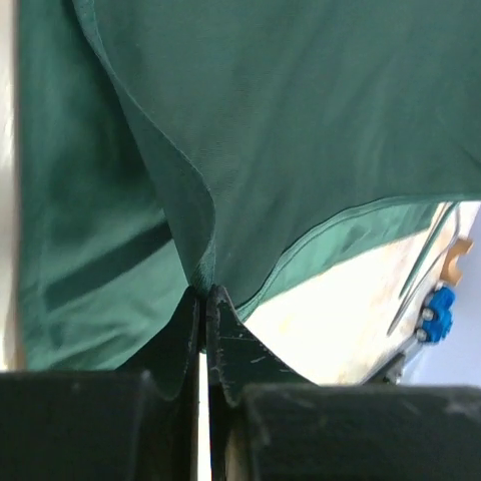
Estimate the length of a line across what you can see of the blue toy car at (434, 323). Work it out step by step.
Real size ≈ 9.2 cm
Edge pixels: (429, 343), (445, 287)
Size in the image = √((445 - 429)² + (343 - 287)²) = 58 px
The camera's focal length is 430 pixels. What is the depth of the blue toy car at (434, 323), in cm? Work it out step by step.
Depth = focal length · real size / size in the image = 430 · 9.2 / 58 = 68.2 cm
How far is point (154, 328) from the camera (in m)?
0.20
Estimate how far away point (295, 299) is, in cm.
30.8
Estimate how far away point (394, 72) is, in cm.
27.2
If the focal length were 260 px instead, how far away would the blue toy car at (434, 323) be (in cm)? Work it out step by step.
Depth = focal length · real size / size in the image = 260 · 9.2 / 58 = 41.2 cm
